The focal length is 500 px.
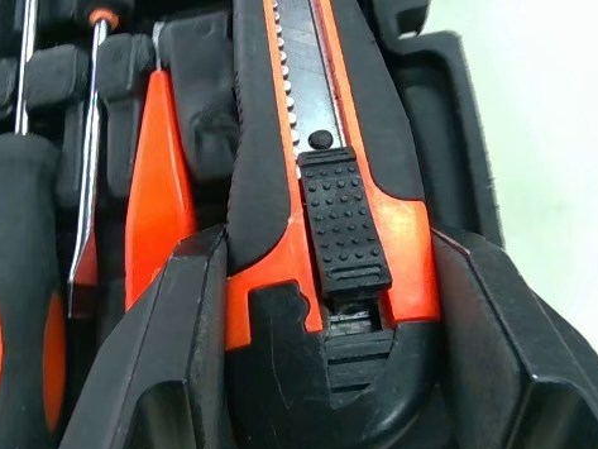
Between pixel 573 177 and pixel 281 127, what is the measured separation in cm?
8.4

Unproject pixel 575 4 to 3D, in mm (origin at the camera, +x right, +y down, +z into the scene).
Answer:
(83, -66, 149)

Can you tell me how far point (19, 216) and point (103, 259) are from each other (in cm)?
2.3

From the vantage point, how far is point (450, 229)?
0.291ft

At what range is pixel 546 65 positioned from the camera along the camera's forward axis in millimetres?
144

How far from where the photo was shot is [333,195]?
87mm

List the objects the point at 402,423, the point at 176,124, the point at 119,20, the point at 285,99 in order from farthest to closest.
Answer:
the point at 119,20
the point at 176,124
the point at 285,99
the point at 402,423

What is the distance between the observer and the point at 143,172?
12.5 centimetres

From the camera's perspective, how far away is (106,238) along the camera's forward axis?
13.0cm

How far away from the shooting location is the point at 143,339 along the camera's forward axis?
2.48 inches

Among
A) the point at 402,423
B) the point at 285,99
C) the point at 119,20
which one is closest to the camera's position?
the point at 402,423

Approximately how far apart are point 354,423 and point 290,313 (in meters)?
0.019

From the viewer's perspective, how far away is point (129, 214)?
122 millimetres

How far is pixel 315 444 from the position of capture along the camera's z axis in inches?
2.87

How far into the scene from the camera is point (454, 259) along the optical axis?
0.258 ft

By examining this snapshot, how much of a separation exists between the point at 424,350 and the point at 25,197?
0.344 feet

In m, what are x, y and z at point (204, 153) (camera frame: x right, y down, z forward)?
(-0.025, -0.018, 0.128)

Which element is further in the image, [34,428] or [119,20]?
[119,20]

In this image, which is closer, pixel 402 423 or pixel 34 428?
pixel 402 423

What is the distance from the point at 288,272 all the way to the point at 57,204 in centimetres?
8.1

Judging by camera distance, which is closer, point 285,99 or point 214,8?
point 285,99

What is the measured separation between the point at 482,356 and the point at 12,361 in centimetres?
9.7

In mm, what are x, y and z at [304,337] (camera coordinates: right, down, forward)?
(1, 17, 78)
